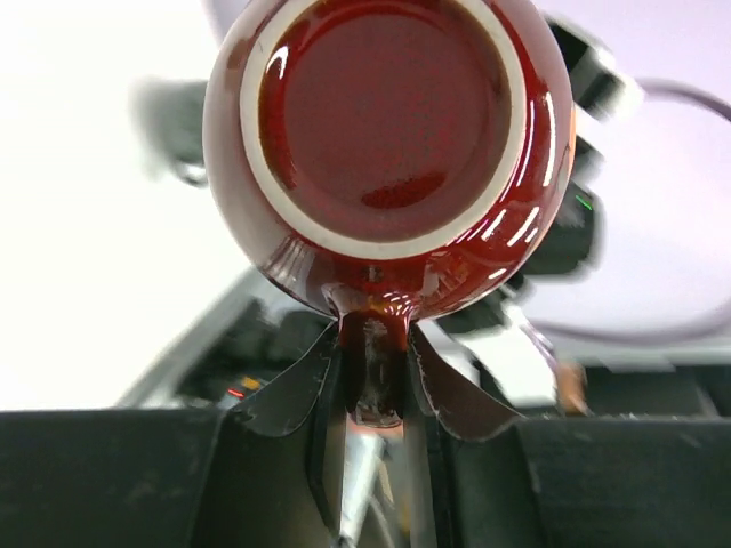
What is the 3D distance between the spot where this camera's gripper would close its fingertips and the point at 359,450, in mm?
872

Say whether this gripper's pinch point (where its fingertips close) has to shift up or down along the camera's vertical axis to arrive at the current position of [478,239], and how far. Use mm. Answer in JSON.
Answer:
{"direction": "up", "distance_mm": 27}

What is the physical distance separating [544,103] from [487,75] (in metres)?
0.01

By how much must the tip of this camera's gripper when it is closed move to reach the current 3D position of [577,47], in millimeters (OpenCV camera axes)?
(118, -150, 106)

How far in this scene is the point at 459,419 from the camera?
0.07 m

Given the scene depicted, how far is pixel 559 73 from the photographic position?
10.4 cm

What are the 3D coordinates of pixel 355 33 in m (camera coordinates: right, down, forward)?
(-0.003, -0.050, 0.091)

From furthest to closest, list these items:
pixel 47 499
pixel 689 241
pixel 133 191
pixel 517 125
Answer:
pixel 689 241 → pixel 133 191 → pixel 517 125 → pixel 47 499

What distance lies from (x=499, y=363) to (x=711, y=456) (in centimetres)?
44.2

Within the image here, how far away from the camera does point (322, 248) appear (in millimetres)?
98

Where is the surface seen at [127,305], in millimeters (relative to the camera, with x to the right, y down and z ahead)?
(-248, 31, 450)

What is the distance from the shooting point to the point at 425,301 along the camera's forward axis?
0.364 feet

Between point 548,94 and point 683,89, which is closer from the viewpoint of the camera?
point 548,94

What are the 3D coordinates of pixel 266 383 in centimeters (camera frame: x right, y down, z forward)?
(-12.9, 13.4, 55.0)

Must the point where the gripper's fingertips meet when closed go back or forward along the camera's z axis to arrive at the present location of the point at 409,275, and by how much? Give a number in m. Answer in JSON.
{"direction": "back", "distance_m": 0.046}

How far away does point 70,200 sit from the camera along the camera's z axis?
40.0cm

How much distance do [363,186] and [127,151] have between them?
0.46 metres

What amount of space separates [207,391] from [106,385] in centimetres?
13.5

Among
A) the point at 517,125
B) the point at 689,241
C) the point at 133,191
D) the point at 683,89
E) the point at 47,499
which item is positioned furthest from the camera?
the point at 689,241

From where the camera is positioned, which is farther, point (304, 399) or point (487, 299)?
point (487, 299)

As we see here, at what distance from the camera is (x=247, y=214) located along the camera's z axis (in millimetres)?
101

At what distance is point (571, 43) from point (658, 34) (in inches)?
16.11

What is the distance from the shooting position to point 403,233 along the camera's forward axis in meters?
0.10

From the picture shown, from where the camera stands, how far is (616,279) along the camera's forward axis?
2.450ft

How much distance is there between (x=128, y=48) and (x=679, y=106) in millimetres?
682

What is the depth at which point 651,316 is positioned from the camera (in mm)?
769

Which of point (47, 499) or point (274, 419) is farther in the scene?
point (274, 419)
